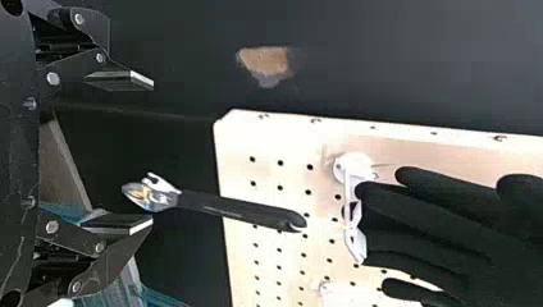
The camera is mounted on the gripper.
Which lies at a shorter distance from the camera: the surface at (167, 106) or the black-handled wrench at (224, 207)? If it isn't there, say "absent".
The black-handled wrench at (224, 207), by the look of it.
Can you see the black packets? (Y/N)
N
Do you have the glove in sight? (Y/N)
Y
